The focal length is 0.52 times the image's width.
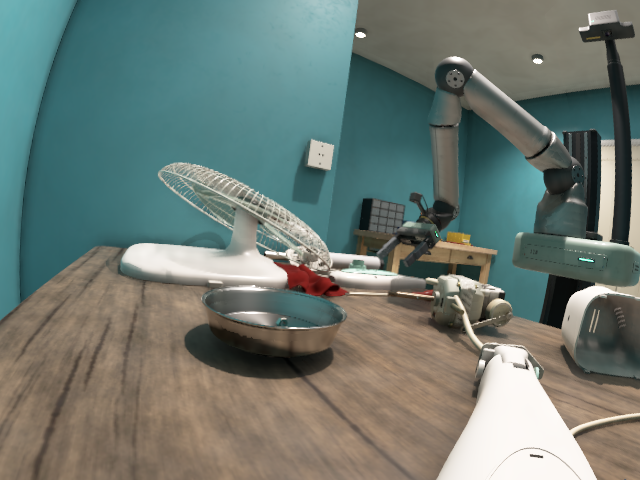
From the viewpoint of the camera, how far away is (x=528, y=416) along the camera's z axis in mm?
138

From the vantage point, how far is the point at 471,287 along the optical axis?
1.494 ft

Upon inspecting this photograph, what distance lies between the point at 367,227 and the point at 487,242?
1512 mm

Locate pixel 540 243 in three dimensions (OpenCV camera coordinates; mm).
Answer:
(513, 8, 657)

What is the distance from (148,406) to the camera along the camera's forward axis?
0.573 ft

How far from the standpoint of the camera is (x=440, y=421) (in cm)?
20.7

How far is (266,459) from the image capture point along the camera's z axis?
0.15 metres

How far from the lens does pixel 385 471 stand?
0.15 meters

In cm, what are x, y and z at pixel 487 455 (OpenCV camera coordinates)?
(7.2, 9.3, 11.0)

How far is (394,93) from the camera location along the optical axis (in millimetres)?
3153

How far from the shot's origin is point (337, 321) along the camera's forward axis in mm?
346

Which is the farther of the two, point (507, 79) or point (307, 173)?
point (507, 79)

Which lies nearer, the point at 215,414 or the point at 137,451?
the point at 137,451

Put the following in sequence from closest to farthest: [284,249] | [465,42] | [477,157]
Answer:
[284,249]
[465,42]
[477,157]

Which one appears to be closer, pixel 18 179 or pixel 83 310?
pixel 83 310

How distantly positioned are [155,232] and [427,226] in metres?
0.71

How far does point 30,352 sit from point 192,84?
2.723 ft

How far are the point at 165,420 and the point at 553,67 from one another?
341.4cm

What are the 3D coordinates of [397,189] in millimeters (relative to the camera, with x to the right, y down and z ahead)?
(785, -512, 3280)

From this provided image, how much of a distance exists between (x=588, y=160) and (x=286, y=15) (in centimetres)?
102.8

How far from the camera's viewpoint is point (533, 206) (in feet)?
9.53

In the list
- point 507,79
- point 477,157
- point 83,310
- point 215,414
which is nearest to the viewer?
point 215,414

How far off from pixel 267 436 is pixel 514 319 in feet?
1.87
